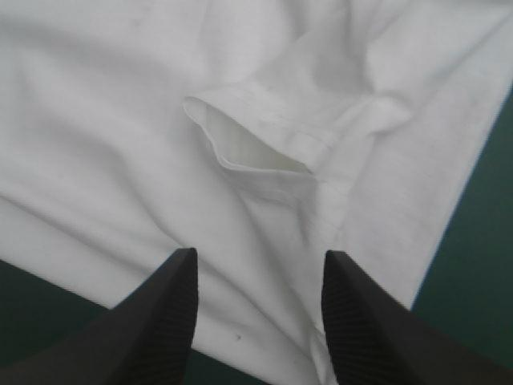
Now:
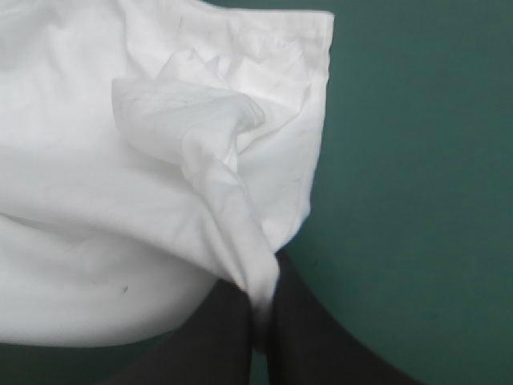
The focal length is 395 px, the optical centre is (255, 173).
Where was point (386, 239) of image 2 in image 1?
out of view
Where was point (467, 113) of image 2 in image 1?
out of view
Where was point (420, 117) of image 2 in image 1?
out of view
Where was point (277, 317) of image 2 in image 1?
on the gripper
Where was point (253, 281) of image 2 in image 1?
moved
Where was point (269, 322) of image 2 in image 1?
on the gripper
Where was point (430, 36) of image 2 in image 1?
out of view
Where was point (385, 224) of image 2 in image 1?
out of view
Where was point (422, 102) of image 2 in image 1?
out of view
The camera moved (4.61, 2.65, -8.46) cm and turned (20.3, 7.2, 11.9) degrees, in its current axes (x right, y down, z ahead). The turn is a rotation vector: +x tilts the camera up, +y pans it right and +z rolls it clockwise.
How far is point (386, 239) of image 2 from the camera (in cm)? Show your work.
In image 1: out of view, so can't triangulate
Depth by eye ≈ 28.2 cm
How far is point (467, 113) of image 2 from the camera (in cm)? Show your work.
In image 1: out of view, so can't triangulate
Depth by eye ≈ 29.2 cm
